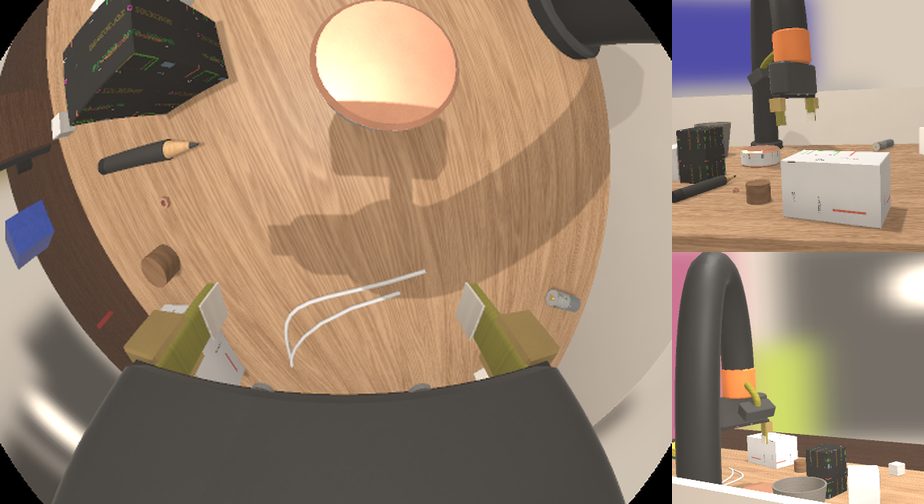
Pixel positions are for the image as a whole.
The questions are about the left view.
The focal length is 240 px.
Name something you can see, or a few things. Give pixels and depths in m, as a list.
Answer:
- cylinder (160, 265): 0.179 m
- box (155, 75): 0.075 m
- can (383, 64): 0.098 m
- battery (562, 300): 0.187 m
- marker (143, 155): 0.139 m

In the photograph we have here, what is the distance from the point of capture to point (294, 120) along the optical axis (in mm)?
145

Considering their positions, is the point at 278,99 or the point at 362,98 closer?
the point at 362,98

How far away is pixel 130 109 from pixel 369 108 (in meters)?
0.15

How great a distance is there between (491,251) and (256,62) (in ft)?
0.80

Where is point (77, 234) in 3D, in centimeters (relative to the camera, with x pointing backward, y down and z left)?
(-131.9, -16.7, 243.4)

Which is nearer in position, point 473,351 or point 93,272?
point 473,351

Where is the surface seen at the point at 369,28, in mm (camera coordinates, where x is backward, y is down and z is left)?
(-87, -118, -18)

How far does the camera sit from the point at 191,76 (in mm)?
99

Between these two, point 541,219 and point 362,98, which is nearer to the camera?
point 362,98

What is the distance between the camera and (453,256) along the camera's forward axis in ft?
0.62

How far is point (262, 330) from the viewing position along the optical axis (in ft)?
0.80

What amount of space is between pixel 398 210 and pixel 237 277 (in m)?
0.15

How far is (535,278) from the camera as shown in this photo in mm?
197

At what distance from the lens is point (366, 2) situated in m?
0.08

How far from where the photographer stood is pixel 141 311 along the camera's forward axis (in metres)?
1.68

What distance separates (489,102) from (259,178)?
18.3 cm

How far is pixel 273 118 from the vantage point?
0.475 ft
